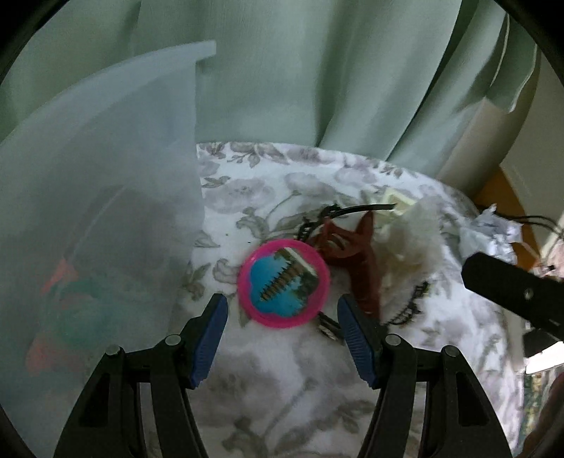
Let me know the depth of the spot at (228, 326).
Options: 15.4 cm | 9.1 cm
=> 15.4 cm
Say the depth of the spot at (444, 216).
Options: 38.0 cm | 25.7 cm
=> 25.7 cm
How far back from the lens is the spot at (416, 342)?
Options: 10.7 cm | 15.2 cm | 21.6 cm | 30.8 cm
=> 15.2 cm
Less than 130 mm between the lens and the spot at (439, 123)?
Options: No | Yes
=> No
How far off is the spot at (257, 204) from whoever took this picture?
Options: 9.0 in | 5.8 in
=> 9.0 in
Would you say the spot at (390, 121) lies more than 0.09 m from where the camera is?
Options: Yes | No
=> Yes
